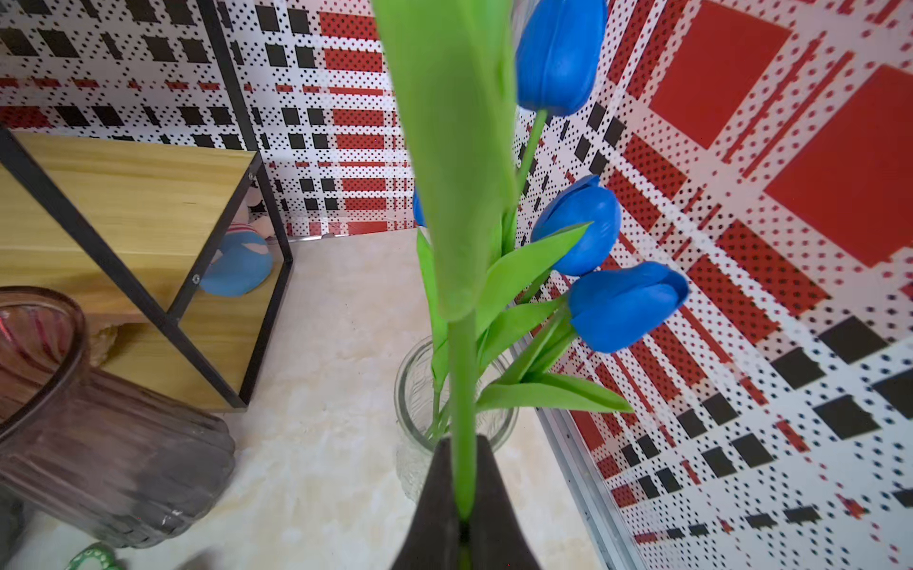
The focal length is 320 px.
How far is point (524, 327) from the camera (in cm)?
17.6
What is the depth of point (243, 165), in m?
0.332
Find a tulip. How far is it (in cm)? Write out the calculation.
Position in the image: (585, 203)
Edge pixels: (552, 200), (608, 255)
Span in pixels = √((608 − 552)² + (255 − 200)²) = 78 px
Actual span ≈ 3.3 cm
Distance from the camera = focal length × actual span / span in pixels = 320 × 3.3 / 78 = 13.5 cm
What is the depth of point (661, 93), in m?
0.269
